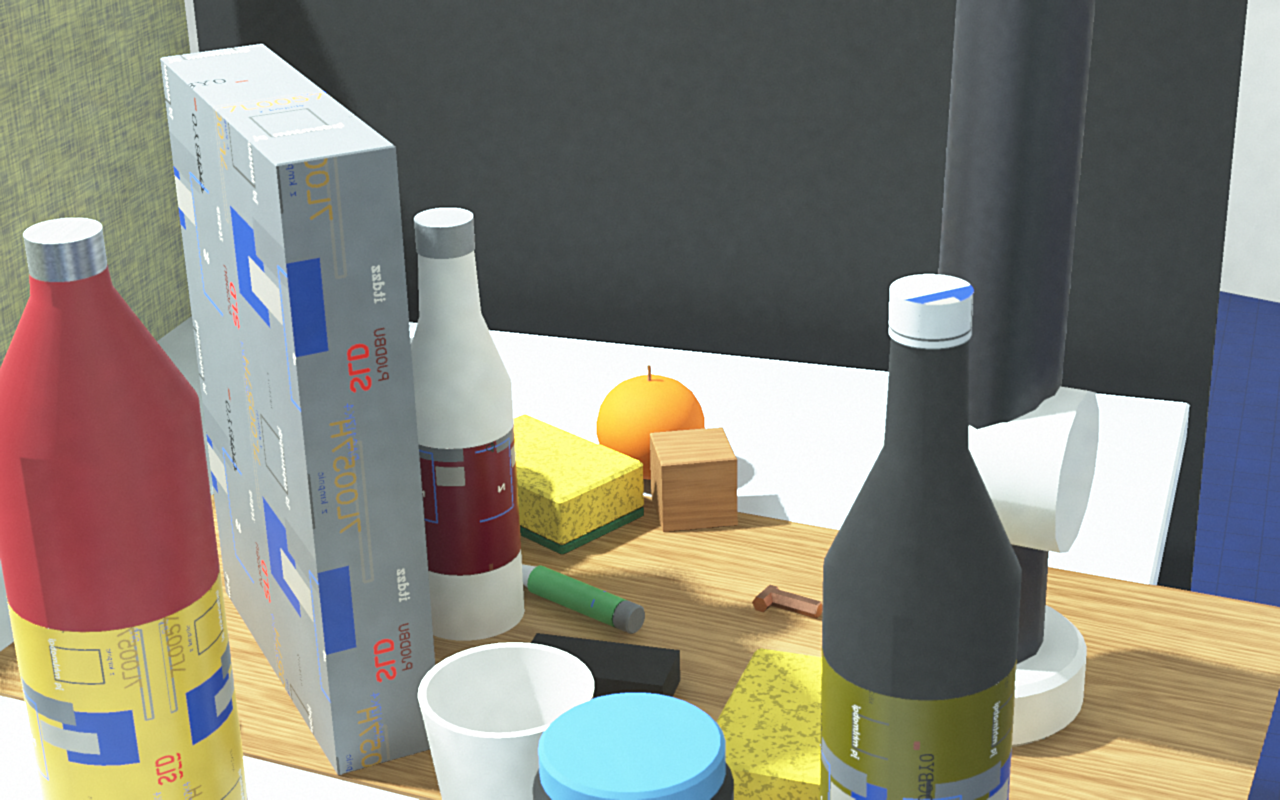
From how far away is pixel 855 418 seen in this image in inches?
53.96

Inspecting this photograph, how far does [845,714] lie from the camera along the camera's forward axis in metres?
0.798

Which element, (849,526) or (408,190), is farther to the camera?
(408,190)

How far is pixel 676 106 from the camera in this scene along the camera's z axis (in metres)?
1.471

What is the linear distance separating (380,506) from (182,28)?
67.4 cm

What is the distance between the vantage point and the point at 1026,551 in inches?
39.01

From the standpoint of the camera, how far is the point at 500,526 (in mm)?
1099

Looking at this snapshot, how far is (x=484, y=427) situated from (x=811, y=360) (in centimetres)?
49.5

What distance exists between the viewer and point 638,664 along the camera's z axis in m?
1.055

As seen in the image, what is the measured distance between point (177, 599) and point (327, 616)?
131mm

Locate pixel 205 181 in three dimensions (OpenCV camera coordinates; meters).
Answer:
(-0.212, -0.106, 1.006)

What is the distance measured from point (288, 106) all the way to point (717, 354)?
57.2 centimetres

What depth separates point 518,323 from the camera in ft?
5.195

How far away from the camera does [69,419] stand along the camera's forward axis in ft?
2.636

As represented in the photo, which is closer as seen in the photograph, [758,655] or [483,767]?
[483,767]

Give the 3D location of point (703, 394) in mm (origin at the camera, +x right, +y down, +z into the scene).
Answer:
(43, -4, 1412)
